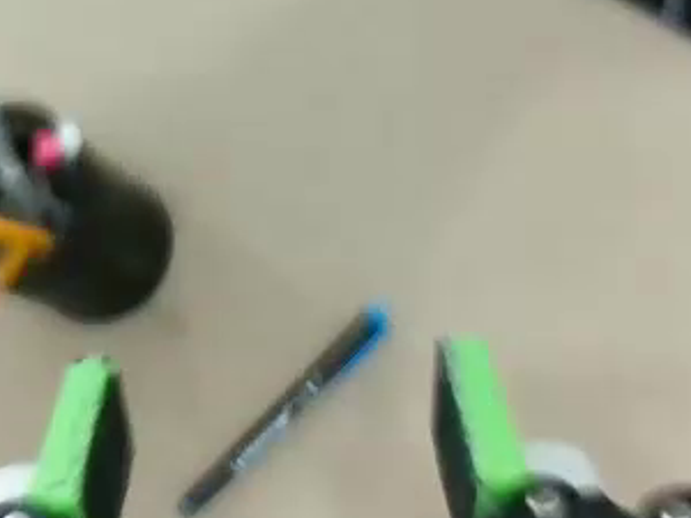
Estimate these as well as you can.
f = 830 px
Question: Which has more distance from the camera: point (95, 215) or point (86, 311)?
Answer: Point (86, 311).

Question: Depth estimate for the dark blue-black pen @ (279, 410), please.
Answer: 36.9 cm.

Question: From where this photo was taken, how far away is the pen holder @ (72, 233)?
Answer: 32.1 cm.

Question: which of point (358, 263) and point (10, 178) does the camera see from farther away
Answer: Point (358, 263).

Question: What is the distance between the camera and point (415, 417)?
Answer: 36.4 cm.

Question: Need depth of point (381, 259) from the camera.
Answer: 38.6 cm.

